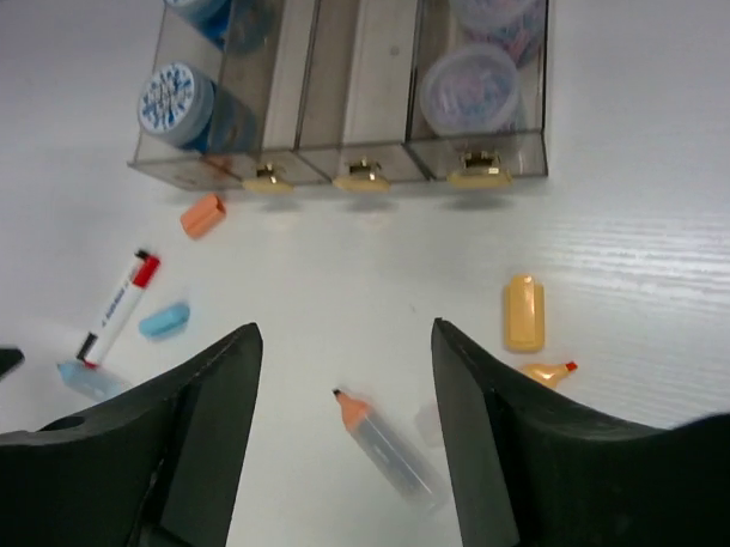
### Estimate the camera's range to pixel (559, 49). (in centimetres) Roughly is fine. Return JSON.
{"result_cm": 32}

### Tell which is farther away: pixel (681, 89) or pixel (275, 457). Return JSON.
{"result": "pixel (275, 457)"}

### Report the point-to-point distance between pixel (87, 250) and pixel (346, 263). (in centimetres) Roughly is fine. Return JSON.
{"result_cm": 29}

### how far pixel (166, 114) from pixel (681, 89)
(in centimetres) Roughly is fine. Return JSON.
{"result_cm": 35}

### Depth reading at pixel (346, 263)? (in centimetres) Roughly is fine. Return JSON.
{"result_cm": 36}

### How far off is pixel (166, 114) from whoever took this picture? (in centimetres) Roughly is fine. Return JSON.
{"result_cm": 36}

### Find the depth of pixel (716, 321). (in centimetres) Roughly is fine. Return JSON.
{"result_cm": 26}

